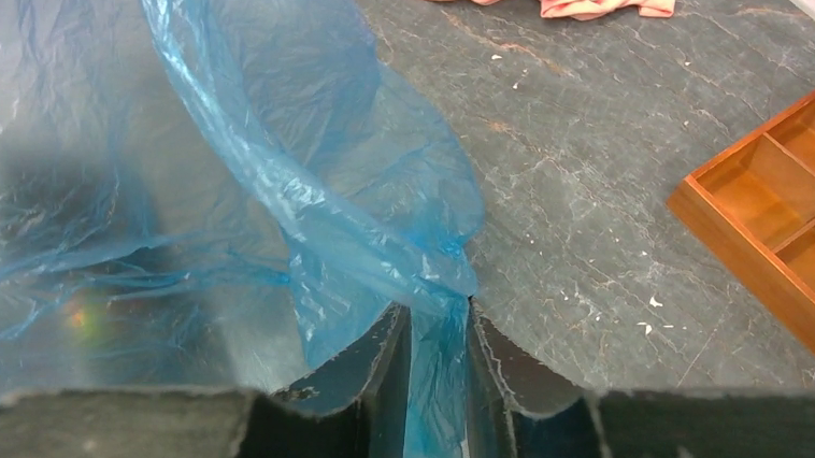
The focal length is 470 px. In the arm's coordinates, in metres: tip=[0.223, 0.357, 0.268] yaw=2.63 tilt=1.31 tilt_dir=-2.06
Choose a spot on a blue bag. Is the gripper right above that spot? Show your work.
Blue bag: at (202, 257)
Spot straight below the gripper: (460, 402)
Gap right in the image: about -0.252 m
Gap up in the image: about 0.140 m
Image right, in the arm's axes = (cos(yaw), sin(yaw)) = (cos(2.63), sin(2.63)) = (-0.872, 0.490)
Image up, in the arm's axes = (-sin(yaw), cos(yaw)) = (-0.490, -0.872)
Move = gap right * image right + gap up * image up = -0.252 * (-0.872, 0.490) + 0.140 * (-0.490, -0.872) = (0.151, -0.246) m
Target = tip + move = (0.223, 0.357) + (0.151, -0.246) = (0.374, 0.111) m
Length of the move = sqrt(0.151^2 + (-0.246)^2) = 0.289 m
Lined up (within 0.02 m)? 0.289 >= 0.02, so no
